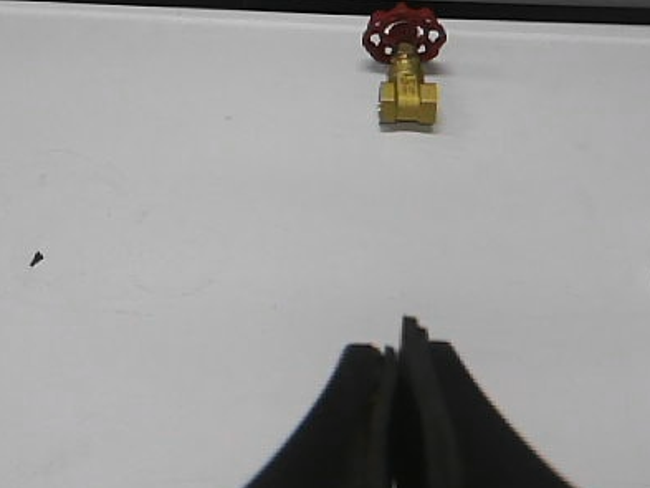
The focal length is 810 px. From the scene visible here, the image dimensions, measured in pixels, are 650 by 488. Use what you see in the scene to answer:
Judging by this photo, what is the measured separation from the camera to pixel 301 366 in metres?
0.37

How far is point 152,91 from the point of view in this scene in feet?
1.65

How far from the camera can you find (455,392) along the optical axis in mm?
105

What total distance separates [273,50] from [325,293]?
20.5 cm

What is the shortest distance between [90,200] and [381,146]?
0.535ft

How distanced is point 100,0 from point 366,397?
0.53 metres

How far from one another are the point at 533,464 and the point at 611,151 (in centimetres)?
42.5

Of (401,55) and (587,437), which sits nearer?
(587,437)

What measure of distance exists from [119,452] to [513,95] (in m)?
0.32

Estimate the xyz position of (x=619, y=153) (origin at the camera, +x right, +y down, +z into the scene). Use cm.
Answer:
(17.7, -5.4, 47.3)

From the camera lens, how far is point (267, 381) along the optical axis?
0.37m

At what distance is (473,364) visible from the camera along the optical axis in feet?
1.23

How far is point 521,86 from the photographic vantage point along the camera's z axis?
514mm

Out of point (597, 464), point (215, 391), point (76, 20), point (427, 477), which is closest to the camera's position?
point (427, 477)

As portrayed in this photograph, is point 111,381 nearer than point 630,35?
Yes

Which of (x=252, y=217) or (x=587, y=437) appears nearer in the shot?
(x=587, y=437)

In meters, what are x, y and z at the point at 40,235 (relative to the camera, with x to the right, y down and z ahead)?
(-0.142, -0.005, 0.424)

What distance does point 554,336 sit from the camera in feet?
1.26

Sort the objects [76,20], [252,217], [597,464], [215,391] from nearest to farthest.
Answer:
[597,464], [215,391], [252,217], [76,20]

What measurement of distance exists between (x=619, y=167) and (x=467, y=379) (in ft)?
1.29

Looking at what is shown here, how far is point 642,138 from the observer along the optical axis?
0.48m

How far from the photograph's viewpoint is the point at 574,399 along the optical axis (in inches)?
14.22

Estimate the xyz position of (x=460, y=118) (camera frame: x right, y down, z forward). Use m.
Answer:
(0.083, -0.077, 0.492)
